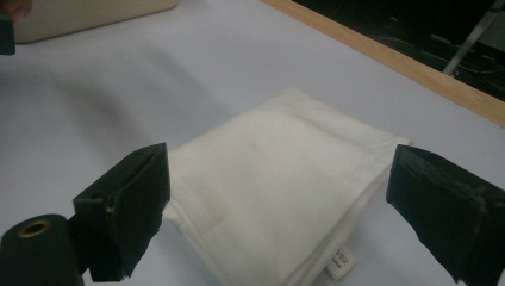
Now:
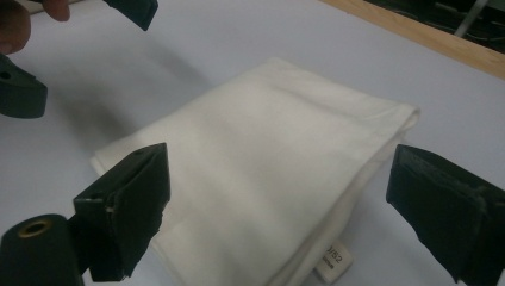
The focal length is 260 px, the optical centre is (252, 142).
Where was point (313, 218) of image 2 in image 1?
[328, 225]
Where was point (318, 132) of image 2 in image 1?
[331, 156]
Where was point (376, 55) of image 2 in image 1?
[378, 89]
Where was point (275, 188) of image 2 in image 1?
[297, 200]
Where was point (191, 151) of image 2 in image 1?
[226, 166]
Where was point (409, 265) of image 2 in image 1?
[401, 269]
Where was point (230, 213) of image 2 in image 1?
[260, 218]
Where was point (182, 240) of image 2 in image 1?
[222, 237]
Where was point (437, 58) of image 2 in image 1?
[430, 95]
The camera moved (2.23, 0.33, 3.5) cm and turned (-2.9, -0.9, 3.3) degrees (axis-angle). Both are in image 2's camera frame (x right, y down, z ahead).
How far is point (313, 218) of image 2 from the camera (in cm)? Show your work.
In image 1: (328, 225)
Lens distortion: small
With the camera's turn undone = (328, 225) rotated by (2.9, 0.9, -3.3) degrees = (336, 207)
Shift in x = 336 - 313 = 23 px
Pixels from centre = 336 - 252 = 84 px
Depth = (focal length * move right - pixels from centre * move ahead) / shift = (260 * 2.23 - 84 * 3.5) / 23 = (579.8 - 294) / 23 = 285.8 / 23 = 12.4 cm
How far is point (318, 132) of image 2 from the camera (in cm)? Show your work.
In image 1: (331, 156)
Lens distortion: small
With the camera's turn undone = (331, 156) rotated by (2.9, 0.9, -3.3) degrees = (336, 138)
Shift in x = 336 - 318 = 18 px
Pixels from centre = 336 - 252 = 84 px
Depth = (focal length * move right - pixels from centre * move ahead) / shift = (260 * 2.23 - 84 * 3.5) / 18 = (579.8 - 294) / 18 = 285.8 / 18 = 15.9 cm
